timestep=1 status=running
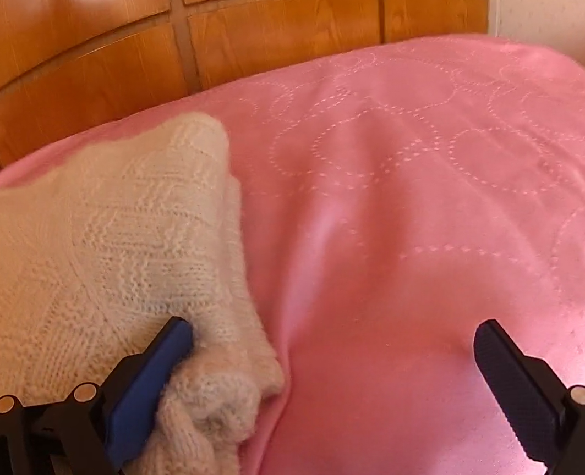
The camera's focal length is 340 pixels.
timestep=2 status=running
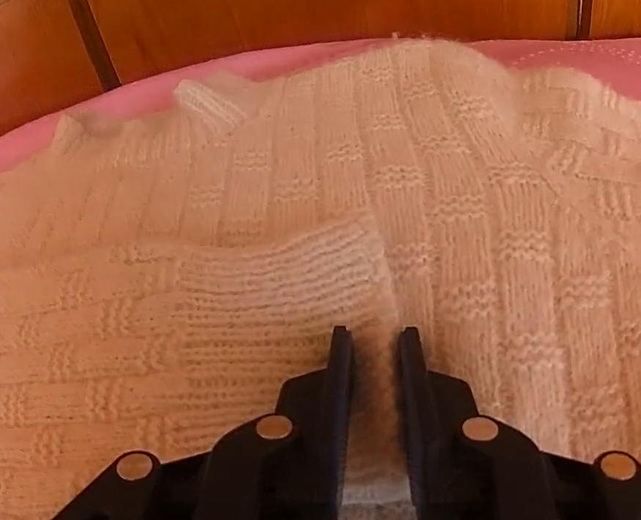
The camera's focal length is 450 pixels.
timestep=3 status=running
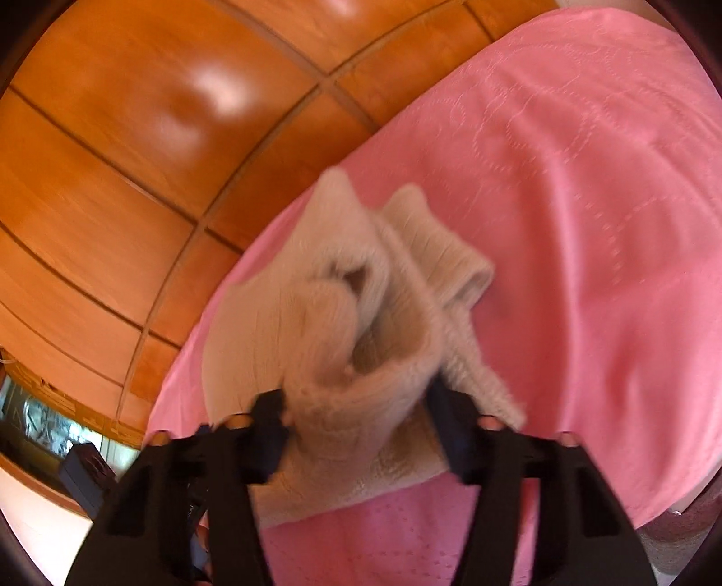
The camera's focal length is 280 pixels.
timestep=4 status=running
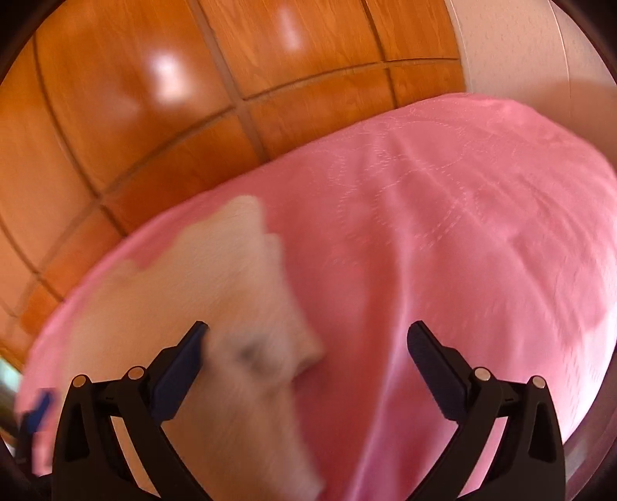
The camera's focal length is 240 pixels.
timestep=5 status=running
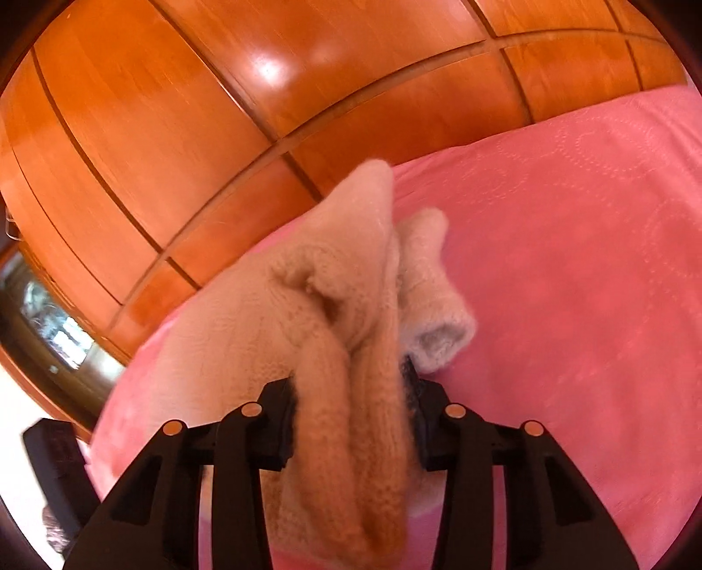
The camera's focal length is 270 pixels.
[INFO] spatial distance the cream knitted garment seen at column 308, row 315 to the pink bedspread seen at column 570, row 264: 0.130 m
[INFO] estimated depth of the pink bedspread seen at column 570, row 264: 0.102 m
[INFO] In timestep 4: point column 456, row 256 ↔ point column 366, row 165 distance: 0.189 m
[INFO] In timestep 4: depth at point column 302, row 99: 0.436 m
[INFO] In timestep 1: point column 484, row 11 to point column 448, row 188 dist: 0.812 m
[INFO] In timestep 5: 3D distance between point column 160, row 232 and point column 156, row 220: 0.030 m
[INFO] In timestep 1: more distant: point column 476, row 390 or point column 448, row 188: point column 448, row 188
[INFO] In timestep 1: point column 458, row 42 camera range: 0.493 m
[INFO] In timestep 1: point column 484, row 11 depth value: 0.630 m
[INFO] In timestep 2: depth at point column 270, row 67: 0.278 m
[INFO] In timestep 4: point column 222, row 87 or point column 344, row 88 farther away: point column 344, row 88
